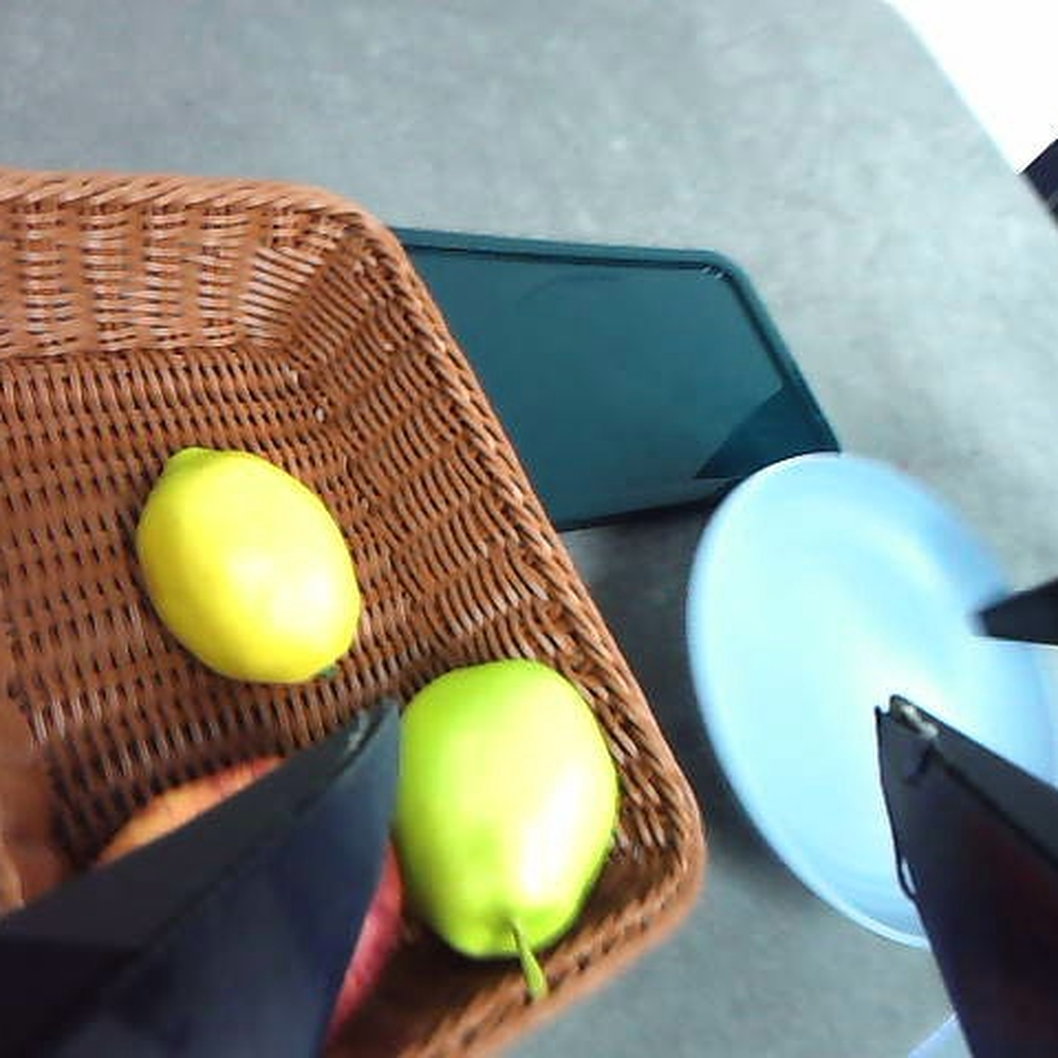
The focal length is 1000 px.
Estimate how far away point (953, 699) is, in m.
0.485
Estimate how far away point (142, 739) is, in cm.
29.8
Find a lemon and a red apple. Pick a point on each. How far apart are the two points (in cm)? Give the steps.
Lemon: at (241, 549), depth ≈ 29.0 cm
Red apple: at (378, 948), depth ≈ 26.2 cm
Offset in the image plane ≈ 11.4 cm
Depth offset = 29.0 - 26.2 = 2.8 cm
Total distance = sqrt(offset in the image plane^2 + depth offset^2) = sqrt(11.4^2 + 2.8^2) = 11.7 cm
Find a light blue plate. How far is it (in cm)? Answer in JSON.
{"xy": [838, 583], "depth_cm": 49.0}
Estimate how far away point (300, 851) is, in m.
0.100
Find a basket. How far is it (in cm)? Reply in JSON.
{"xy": [120, 320], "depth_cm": 35.5}
